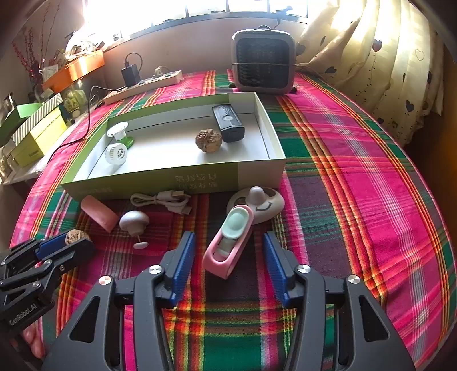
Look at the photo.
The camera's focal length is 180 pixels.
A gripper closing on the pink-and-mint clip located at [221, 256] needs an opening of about 0.019 meters.
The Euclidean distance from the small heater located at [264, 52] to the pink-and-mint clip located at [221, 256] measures 0.315 meters.
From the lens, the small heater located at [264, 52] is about 0.228 meters away.
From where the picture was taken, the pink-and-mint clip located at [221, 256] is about 0.102 meters away.
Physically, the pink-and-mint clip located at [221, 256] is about 0.048 meters in length.
